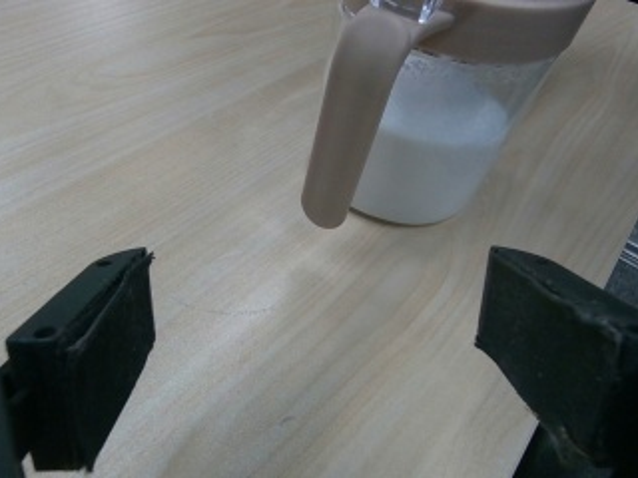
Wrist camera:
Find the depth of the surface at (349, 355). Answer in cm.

approx. 15 centimeters

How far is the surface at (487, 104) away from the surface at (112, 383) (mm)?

approx. 138 millimeters

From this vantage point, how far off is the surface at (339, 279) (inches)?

approx. 7 inches

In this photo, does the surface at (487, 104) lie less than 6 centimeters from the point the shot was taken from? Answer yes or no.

no

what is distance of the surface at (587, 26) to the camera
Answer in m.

approx. 0.37 meters

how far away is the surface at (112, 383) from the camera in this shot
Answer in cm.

approx. 7 centimeters

